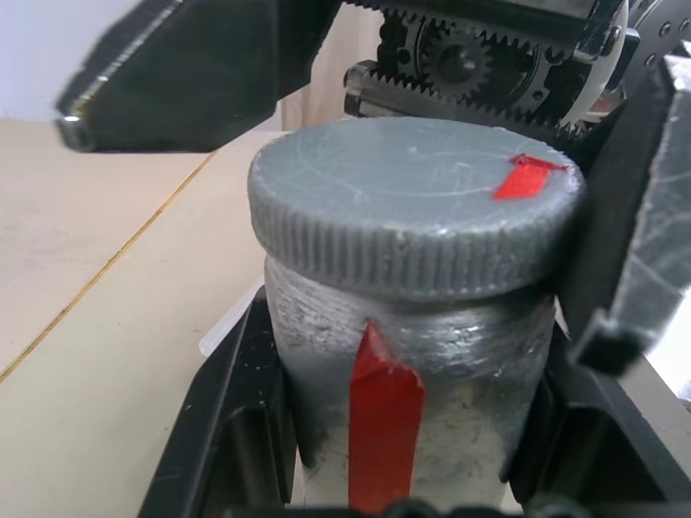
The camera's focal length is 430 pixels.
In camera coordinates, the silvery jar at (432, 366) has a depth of 5 cm.
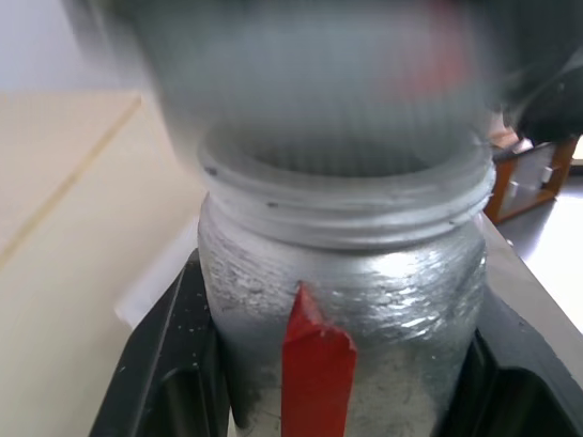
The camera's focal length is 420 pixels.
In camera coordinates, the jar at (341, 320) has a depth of 5 cm.
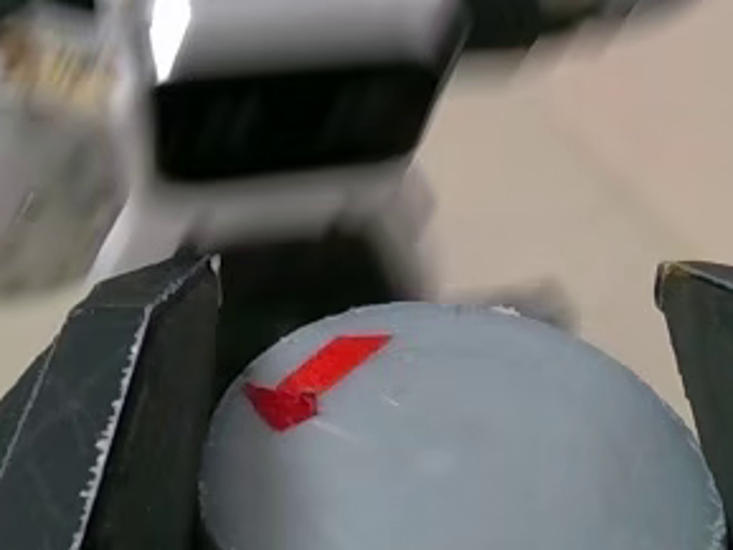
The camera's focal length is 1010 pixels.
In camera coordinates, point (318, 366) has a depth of 10 cm.
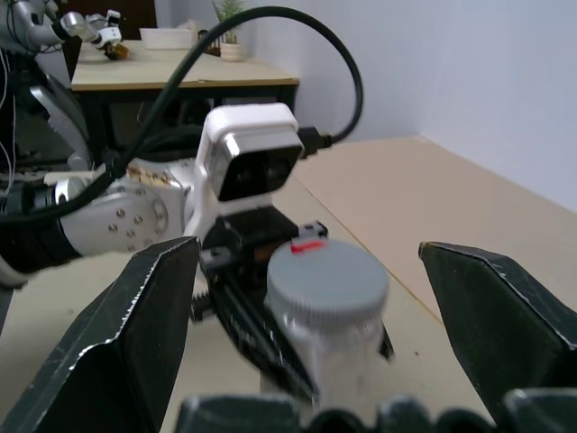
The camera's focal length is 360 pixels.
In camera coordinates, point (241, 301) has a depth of 16 cm.
